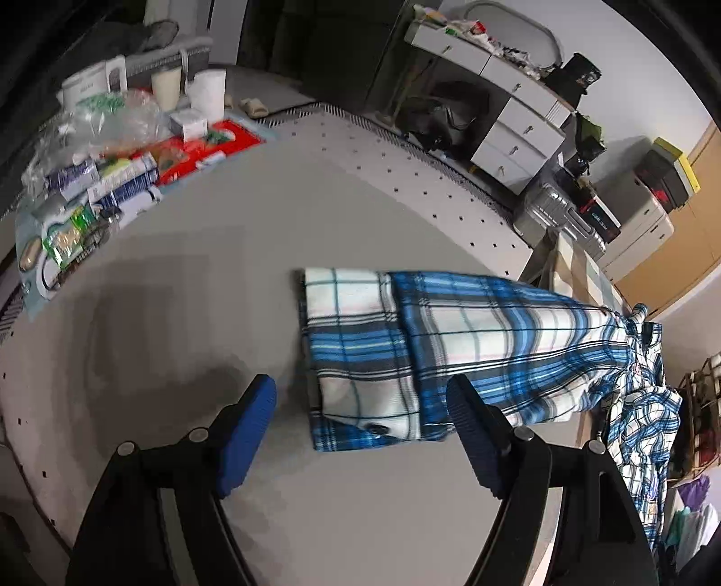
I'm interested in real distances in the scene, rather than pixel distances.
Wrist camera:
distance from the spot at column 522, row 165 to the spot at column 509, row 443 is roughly 57.9 in
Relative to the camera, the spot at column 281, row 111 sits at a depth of 44.7 in.
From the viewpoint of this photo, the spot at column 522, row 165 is 42.5 in away.
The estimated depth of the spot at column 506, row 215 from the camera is 48.3 in.
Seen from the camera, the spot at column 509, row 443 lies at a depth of 2.6 in.
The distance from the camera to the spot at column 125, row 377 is 4.7 in.
